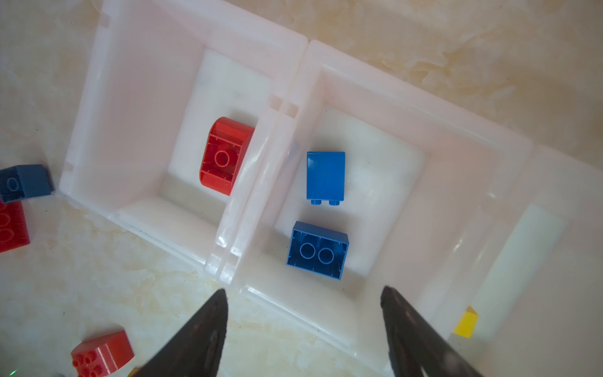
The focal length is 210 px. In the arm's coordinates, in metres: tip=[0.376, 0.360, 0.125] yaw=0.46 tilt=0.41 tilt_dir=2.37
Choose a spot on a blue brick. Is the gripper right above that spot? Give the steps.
Blue brick: at (319, 246)
Where the gripper would land: (316, 235)
Error right in the picture ≈ 0.003 m
Error up in the picture ≈ -0.009 m
Picture right, in the arm's axes = (cos(yaw), sin(yaw)) = (cos(0.46), sin(0.46)) = (0.896, 0.444)
Picture up, in the arm's axes = (-sin(yaw), cos(yaw)) = (-0.444, 0.896)
Move = error right × picture right + error up × picture up = 0.003 × (0.896, 0.444) + (-0.009) × (-0.444, 0.896) = (0.007, -0.007) m
New position = tip + move = (0.376, 0.360) + (0.007, -0.007) = (0.383, 0.353) m
Distance to move = √(0.007² + (-0.007)²) = 0.010 m
Lined up (within 0.02 m)? 0.010 < 0.02, so yes
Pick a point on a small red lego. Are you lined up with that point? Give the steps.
Small red lego: at (229, 138)
Where the gripper would land: (316, 235)
Error right in the picture ≈ -0.073 m
Error up in the picture ≈ 0.078 m
Picture right, in the arm's axes = (cos(yaw), sin(yaw)) = (cos(0.46), sin(0.46)) = (0.896, 0.444)
Picture up, in the arm's axes = (-sin(yaw), cos(yaw)) = (-0.444, 0.896)
Move = error right × picture right + error up × picture up = -0.073 × (0.896, 0.444) + 0.078 × (-0.444, 0.896) = (-0.100, 0.037) m
New position = tip + move = (0.376, 0.360) + (-0.100, 0.037) = (0.276, 0.397) m
Distance to move = √((-0.100)² + 0.037²) = 0.107 m
Lined up (within 0.02 m)? 0.107 ≥ 0.02, so no
